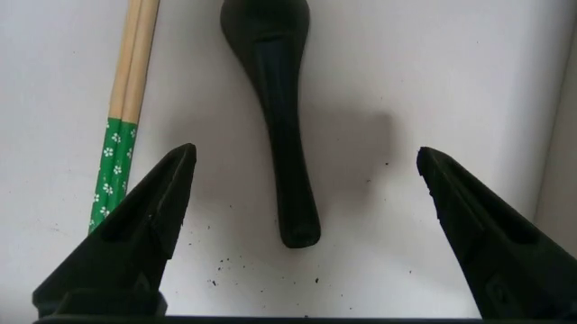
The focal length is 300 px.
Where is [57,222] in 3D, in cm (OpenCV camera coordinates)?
(-12.4, 3.4, 15.8)

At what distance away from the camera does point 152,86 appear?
0.164 metres

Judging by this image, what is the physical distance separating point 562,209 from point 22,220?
284 millimetres

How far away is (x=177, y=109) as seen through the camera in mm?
165

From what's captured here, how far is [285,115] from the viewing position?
6.27 inches

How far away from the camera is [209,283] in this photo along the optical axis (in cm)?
16.3

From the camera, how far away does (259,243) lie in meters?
0.166

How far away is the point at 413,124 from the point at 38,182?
0.212 metres

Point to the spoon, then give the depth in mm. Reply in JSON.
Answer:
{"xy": [280, 117], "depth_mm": 159}

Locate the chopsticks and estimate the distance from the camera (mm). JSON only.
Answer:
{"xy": [126, 90], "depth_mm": 161}

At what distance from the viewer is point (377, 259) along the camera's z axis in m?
0.170

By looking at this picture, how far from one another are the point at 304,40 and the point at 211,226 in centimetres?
11.5

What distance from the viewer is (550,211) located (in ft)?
0.515

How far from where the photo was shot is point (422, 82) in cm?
17.6

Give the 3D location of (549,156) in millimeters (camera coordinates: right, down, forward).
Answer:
(147, -2, 163)

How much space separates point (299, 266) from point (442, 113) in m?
0.123
